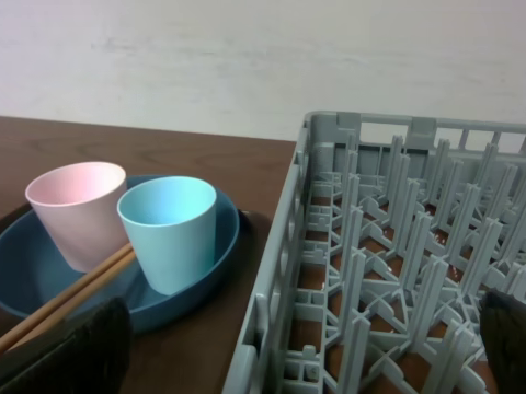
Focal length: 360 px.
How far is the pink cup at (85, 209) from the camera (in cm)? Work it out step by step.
True size ~ 7.3 cm
Edge pixels: (48, 233), (125, 185)
Size in the image = sqrt((125 - 48)**2 + (233 - 185)**2) = 91 px
Depth = focal length * true size / size in the image = 360 * 7.3 / 91 = 28.9 cm
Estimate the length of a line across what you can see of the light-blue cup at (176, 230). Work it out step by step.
True size ~ 6.5 cm
Edge pixels: (134, 248), (215, 214)
Size in the image = sqrt((215 - 134)**2 + (248 - 214)**2) = 88 px
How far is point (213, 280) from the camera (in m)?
0.287
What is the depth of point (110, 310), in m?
0.087
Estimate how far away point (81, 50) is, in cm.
59.3
